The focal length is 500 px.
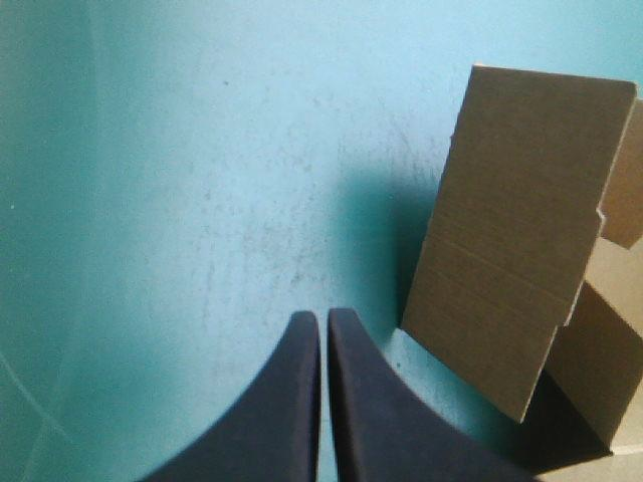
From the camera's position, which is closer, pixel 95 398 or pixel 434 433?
pixel 434 433

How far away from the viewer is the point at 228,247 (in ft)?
1.030

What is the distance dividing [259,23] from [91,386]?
0.262 meters

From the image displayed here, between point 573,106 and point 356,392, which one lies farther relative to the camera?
point 573,106

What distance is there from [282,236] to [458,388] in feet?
0.539

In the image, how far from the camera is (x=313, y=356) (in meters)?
0.095

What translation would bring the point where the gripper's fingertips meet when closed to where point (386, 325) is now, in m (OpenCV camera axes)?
(0.046, 0.044, 0.222)

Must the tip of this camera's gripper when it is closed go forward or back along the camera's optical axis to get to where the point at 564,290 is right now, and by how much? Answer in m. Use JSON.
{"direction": "forward", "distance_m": 0.123}

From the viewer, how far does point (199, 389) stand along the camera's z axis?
0.287 m

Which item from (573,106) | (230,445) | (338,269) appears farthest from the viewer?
(338,269)

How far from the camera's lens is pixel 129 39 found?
324mm

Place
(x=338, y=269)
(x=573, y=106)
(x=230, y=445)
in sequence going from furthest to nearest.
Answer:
(x=338, y=269)
(x=573, y=106)
(x=230, y=445)

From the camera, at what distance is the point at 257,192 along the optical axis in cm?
33.1

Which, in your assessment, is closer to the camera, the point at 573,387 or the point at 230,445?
the point at 230,445

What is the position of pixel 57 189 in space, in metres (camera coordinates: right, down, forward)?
(-0.148, -0.015, 0.285)

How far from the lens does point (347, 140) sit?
0.367m

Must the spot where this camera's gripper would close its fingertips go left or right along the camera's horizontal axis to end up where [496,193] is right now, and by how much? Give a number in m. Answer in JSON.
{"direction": "right", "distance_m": 0.096}

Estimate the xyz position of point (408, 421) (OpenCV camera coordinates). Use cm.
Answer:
(1.3, 3.0, 7.2)

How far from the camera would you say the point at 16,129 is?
0.936 ft

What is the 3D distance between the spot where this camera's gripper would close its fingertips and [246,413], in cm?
4.6

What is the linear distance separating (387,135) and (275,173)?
9.8cm

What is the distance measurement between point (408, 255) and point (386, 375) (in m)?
0.282

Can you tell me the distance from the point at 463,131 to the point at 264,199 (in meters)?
0.133

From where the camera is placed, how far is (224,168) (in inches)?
12.85

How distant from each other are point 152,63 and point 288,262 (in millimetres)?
157

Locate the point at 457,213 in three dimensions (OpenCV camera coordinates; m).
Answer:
(0.082, -0.002, 0.293)

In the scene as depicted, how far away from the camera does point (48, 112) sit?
0.965ft
